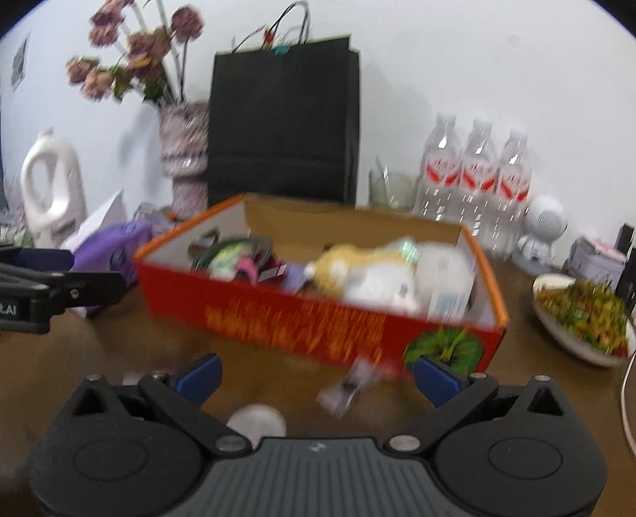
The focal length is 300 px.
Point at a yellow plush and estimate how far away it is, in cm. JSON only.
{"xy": [338, 263], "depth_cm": 29.3}
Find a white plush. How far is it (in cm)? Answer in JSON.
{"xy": [382, 286], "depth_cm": 22.2}
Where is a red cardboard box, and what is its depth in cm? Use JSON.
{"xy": [278, 314], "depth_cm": 22.2}
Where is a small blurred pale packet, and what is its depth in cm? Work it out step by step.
Pixel: (346, 392)
Opposite edges: (324, 410), (372, 364)
Size in pixels = √((372 - 324)² + (410 - 364)²) = 66 px
Real size ≈ 5.0 cm
Depth = focal length × real size / size in pixels = 300 × 5.0 / 66 = 22.7 cm
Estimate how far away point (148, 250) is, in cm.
26.5
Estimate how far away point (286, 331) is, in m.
0.229
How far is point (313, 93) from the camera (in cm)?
36.9
